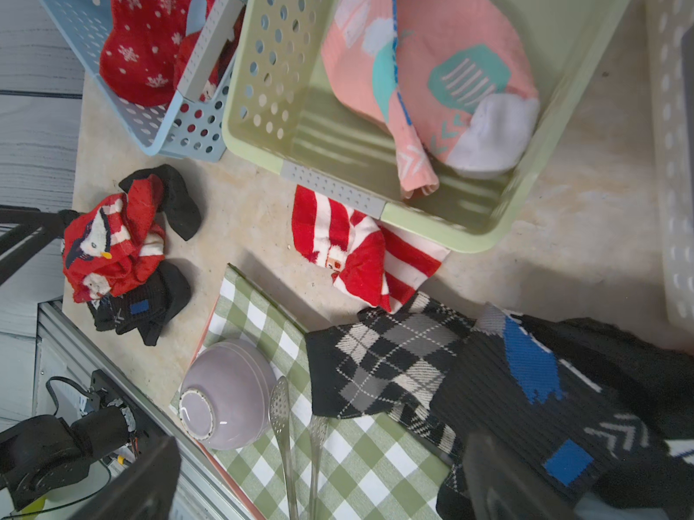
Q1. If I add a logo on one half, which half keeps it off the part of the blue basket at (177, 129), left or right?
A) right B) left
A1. A) right

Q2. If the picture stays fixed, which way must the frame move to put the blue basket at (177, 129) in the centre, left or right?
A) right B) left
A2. B) left

